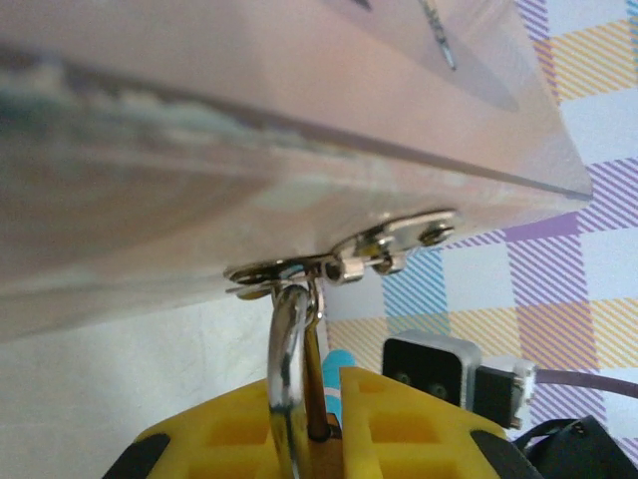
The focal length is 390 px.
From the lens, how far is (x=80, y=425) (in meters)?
0.163

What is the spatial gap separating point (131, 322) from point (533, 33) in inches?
23.58

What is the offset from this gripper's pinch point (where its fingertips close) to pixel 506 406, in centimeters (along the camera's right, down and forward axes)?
(8.3, 3.7, 7.6)

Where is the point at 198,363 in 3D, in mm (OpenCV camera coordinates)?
(-73, 78, 248)

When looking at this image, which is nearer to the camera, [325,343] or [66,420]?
[66,420]

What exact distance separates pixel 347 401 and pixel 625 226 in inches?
22.61

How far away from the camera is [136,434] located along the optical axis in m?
0.186

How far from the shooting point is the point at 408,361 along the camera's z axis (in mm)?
187

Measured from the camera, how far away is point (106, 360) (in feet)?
0.590

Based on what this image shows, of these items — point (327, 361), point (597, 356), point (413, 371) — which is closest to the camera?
point (413, 371)

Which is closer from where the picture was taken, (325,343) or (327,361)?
(327,361)

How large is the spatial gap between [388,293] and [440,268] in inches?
3.24

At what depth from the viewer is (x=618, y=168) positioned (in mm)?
494

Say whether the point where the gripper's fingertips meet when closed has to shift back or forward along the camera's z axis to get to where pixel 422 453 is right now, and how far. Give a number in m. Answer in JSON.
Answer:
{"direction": "back", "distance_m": 0.034}

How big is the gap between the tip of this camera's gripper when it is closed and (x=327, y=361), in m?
0.391

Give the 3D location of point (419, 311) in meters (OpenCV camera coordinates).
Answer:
(0.153, 0.102, 0.564)

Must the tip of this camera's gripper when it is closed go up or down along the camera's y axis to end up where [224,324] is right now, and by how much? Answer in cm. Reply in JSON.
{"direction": "down", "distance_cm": 2.6}

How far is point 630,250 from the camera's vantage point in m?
0.491

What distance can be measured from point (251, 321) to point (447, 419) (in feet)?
0.892

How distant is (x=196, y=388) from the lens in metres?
0.244

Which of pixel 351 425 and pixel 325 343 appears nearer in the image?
pixel 351 425

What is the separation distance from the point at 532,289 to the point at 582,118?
233mm

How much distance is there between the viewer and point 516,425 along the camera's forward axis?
0.551 feet

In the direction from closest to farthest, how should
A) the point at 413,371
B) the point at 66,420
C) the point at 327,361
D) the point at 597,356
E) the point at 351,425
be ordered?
the point at 351,425
the point at 66,420
the point at 413,371
the point at 327,361
the point at 597,356

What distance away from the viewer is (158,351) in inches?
8.41

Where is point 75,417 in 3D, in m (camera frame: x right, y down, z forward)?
(-0.099, 0.074, 0.161)

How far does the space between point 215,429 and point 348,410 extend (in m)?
0.024
